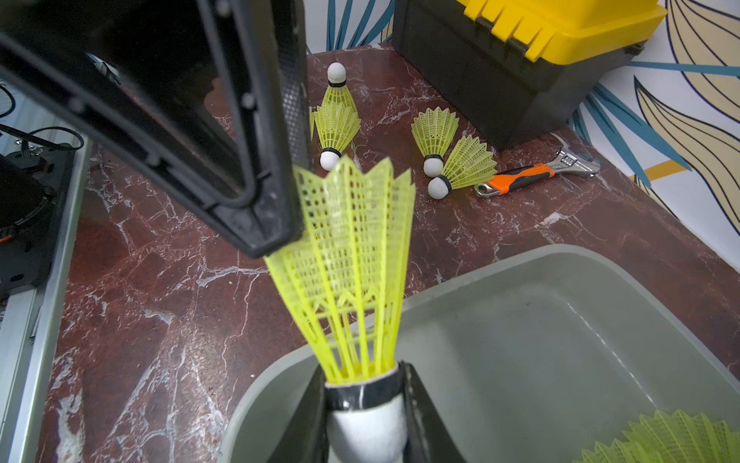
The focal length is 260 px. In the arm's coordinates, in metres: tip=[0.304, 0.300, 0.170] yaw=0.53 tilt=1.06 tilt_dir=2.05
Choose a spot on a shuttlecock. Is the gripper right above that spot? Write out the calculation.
Shuttlecock: pixel (351, 257)
Spot straight below the gripper: (365, 376)
Offset right in the image ≈ -0.008 m
Offset up in the image ≈ 0.023 m
Image right, in the arm's axes = (cos(yaw), sin(yaw)) = (cos(0.53), sin(0.53)) = (0.863, 0.506)
Image up, in the arm's axes = (-sin(yaw), cos(yaw)) = (-0.506, 0.863)
Move = offset right × image right + offset up × image up = -0.008 × (0.863, 0.506) + 0.023 × (-0.506, 0.863) = (-0.019, 0.016) m
New position = tip + move = (0.304, 0.300) + (-0.019, 0.016) = (0.285, 0.316) m
Length of the move = √((-0.019)² + 0.016²) = 0.025 m
Lined up (within 0.02 m)? 0.025 ≥ 0.02, so no
